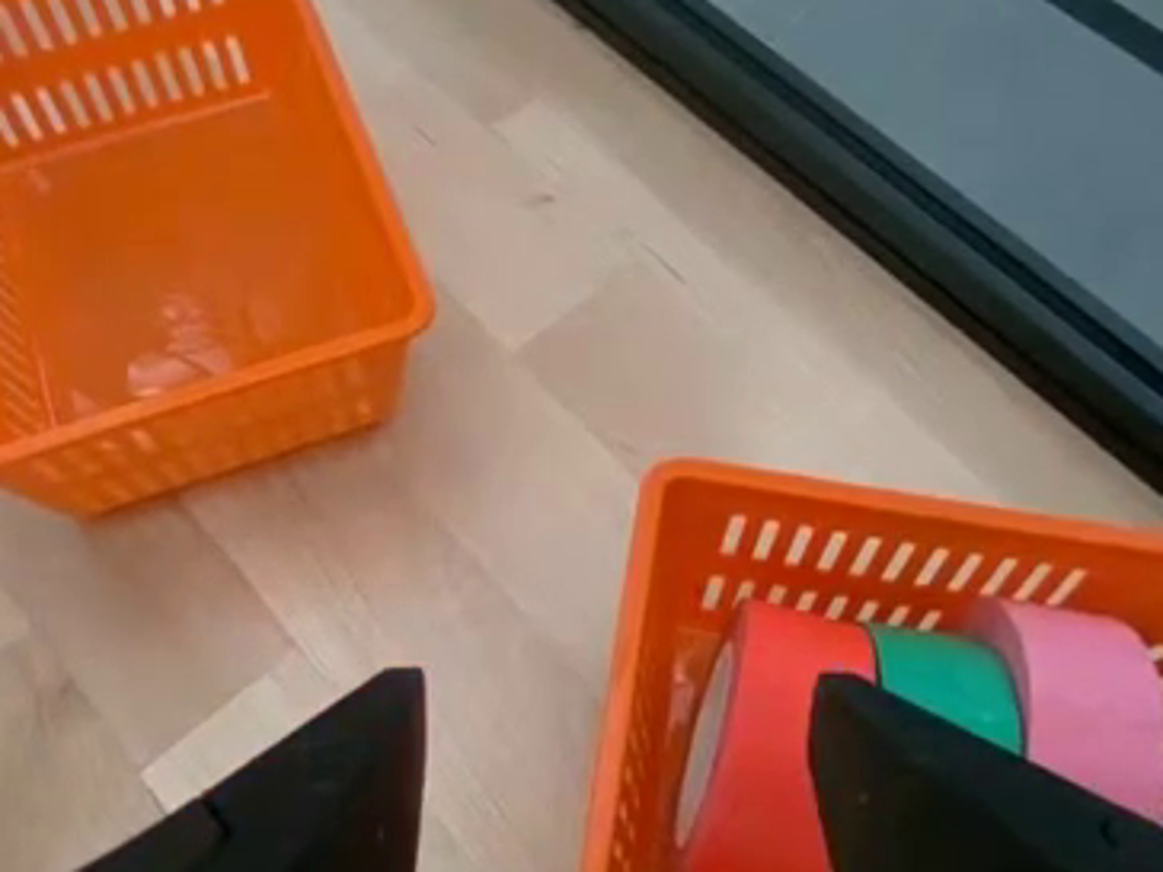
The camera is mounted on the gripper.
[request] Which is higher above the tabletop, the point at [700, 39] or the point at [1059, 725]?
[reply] the point at [1059, 725]
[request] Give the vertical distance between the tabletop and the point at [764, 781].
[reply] 0.060 m
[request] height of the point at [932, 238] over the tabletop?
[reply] 0.016 m
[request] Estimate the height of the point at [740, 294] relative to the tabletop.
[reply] 0.000 m
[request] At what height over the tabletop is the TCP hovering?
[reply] 0.137 m
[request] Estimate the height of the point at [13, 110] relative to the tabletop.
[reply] 0.017 m
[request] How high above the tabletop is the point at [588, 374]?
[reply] 0.000 m
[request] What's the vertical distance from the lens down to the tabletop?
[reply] 0.245 m
